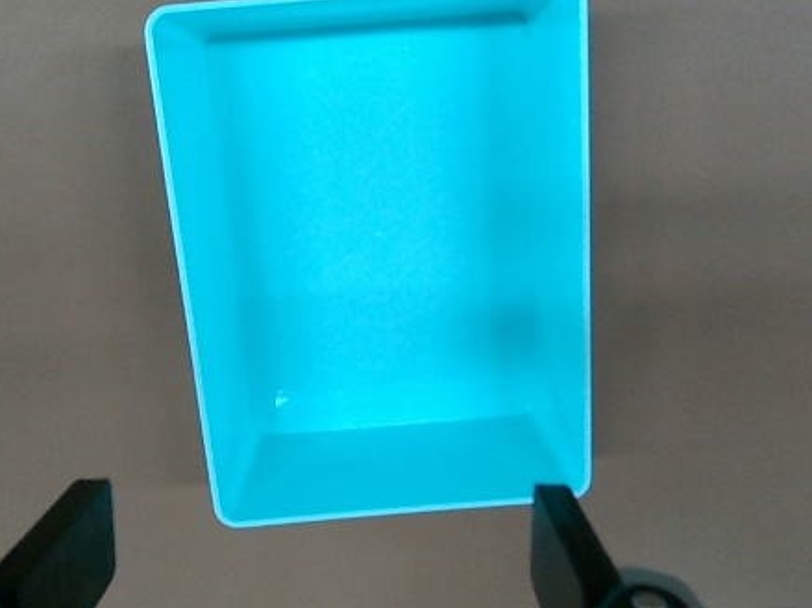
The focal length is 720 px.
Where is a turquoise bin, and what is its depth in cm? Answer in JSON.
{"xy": [378, 148], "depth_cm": 44.1}
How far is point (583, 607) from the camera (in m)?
0.11
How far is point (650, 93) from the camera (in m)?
0.44
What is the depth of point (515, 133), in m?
0.44
